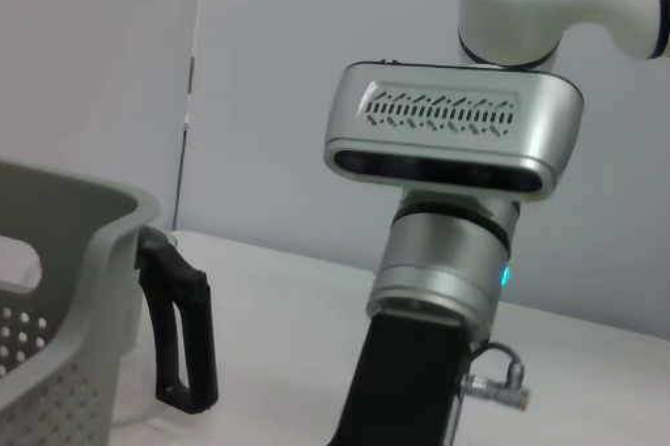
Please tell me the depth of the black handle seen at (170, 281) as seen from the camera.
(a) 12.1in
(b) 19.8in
(b)
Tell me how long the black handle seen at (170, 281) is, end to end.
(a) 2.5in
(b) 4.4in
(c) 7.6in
(b)
